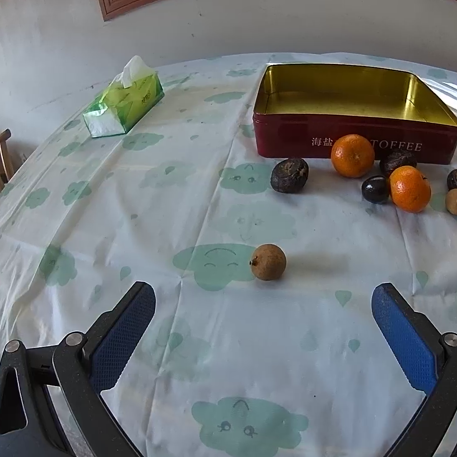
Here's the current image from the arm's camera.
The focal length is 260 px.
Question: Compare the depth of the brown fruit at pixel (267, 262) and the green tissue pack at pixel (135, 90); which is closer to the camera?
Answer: The brown fruit is closest.

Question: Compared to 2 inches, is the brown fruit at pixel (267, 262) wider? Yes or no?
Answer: no

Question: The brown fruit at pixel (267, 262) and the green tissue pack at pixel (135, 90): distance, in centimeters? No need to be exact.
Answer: It's about 38 centimeters.

